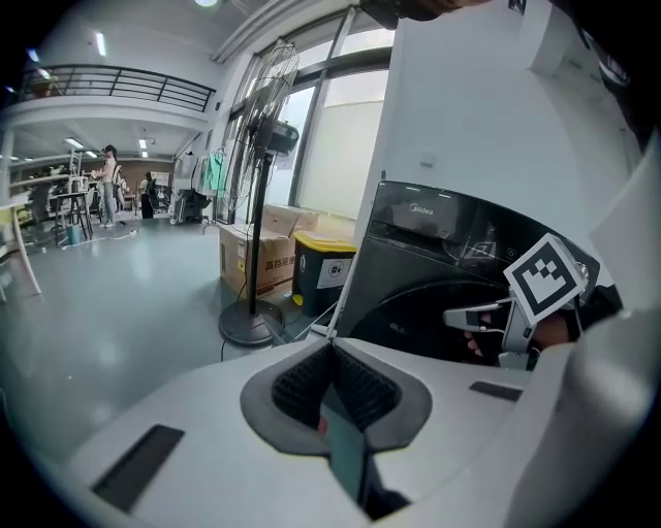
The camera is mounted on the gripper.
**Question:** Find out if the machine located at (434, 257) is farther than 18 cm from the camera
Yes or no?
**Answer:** Yes

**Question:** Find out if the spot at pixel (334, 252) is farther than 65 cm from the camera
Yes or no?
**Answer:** Yes

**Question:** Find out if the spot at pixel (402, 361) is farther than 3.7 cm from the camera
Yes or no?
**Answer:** Yes

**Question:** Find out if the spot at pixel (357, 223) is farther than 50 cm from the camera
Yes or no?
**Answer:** Yes

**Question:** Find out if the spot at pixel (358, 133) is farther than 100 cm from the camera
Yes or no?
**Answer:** Yes

